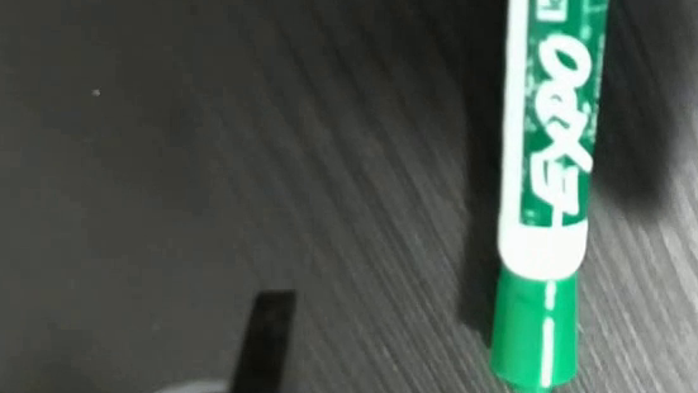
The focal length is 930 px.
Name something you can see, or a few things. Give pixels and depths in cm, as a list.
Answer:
- green marker [561, 53]: 15.8 cm
- green cap [537, 332]: 17.6 cm

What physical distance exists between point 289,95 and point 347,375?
2.46 inches

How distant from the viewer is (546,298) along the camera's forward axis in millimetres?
174

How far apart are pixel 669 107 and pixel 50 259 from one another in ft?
0.42

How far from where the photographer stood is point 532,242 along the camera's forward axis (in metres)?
0.17

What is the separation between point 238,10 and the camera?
17.5 centimetres

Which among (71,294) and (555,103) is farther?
(71,294)

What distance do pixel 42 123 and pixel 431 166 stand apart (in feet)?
0.25

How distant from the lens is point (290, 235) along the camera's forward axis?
190 mm

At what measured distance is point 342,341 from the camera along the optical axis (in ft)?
0.65

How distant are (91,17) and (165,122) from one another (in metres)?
0.02

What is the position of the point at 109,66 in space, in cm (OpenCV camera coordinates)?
(-4.6, -2.5, 18.0)

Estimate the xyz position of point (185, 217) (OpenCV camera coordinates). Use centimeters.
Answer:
(-3.3, 0.4, 19.0)

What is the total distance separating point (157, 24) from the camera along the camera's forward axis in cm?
17.7

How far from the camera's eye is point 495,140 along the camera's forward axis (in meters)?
0.18

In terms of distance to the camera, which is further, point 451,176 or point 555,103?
point 451,176

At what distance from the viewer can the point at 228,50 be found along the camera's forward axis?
0.18 m
